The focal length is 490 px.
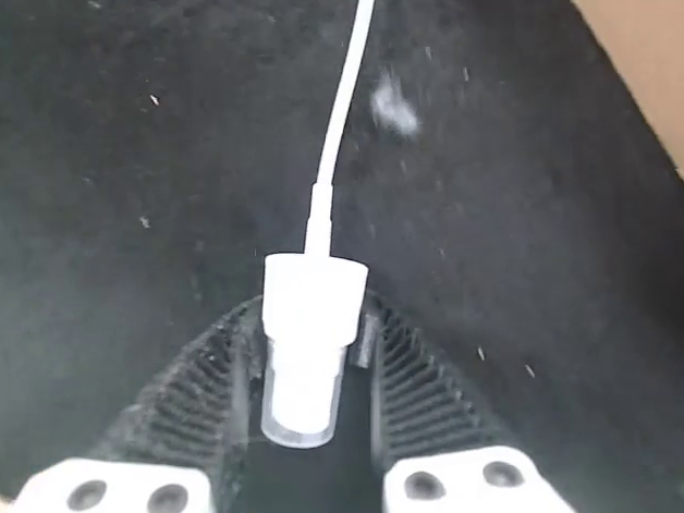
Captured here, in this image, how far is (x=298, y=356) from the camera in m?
0.102

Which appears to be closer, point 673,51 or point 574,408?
point 673,51

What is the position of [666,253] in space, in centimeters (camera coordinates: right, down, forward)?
(7.8, -0.1, 12.0)

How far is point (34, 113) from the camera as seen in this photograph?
0.398 ft

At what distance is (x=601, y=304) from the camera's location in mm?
122

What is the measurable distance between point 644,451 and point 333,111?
114 mm

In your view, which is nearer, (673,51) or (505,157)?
(673,51)

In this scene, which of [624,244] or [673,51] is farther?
[624,244]

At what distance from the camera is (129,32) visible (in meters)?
0.118

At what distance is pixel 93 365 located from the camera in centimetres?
12.6

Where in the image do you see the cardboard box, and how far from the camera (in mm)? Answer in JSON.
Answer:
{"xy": [648, 60], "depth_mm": 101}

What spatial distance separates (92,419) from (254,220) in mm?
67

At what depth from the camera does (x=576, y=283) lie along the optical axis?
0.123 metres

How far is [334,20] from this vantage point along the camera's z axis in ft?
0.382

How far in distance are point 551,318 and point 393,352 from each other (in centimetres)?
4.6

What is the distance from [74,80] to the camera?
120 millimetres

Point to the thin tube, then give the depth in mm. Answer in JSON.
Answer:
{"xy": [343, 104], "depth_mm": 119}

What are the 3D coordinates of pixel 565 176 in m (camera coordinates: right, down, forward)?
(0.054, -0.019, 0.121)

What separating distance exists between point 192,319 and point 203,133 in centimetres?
4.6
